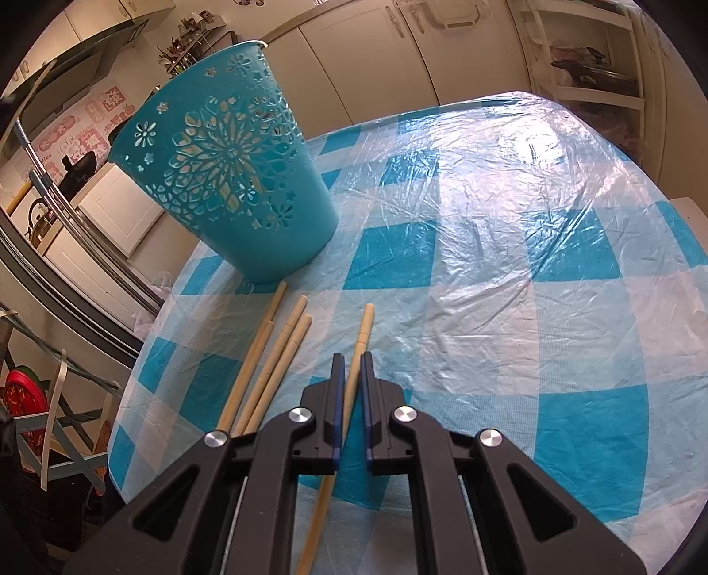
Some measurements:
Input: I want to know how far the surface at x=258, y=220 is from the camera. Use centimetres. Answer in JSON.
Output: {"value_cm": 16.3}
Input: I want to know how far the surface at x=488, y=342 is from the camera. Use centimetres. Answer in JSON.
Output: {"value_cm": 10.9}
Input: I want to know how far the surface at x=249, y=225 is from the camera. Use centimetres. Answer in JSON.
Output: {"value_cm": 16.2}
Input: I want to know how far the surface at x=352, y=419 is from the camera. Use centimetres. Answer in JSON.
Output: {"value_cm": 11.6}
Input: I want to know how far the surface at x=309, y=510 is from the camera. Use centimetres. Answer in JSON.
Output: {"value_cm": 9.3}
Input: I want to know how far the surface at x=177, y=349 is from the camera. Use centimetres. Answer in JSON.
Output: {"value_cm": 21.3}
